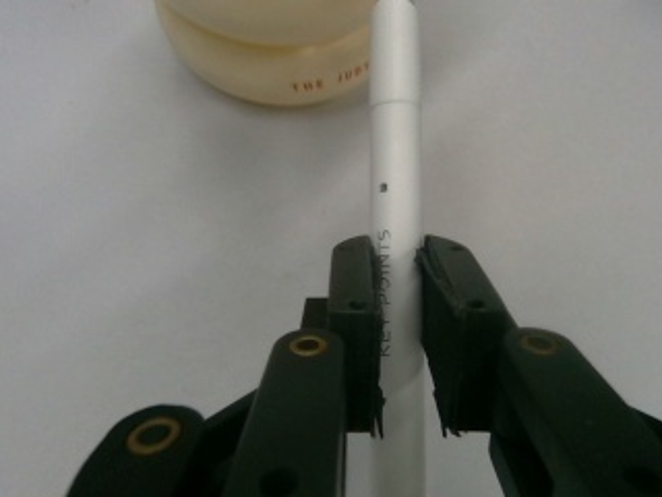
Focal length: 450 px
Assess if the point at (387, 114) is at a larger distance from the camera than the cream cup @ (265, 52). (yes/no)
no
Assess if the point at (567, 237) is at a larger distance from the camera than the point at (214, 429). (yes/no)
yes
Assess if the point at (621, 191) is at a larger distance from the camera than the point at (456, 462). (yes/no)
yes
Assess if the point at (348, 286) is at a larger distance from the camera than the point at (160, 464). (yes/no)
yes
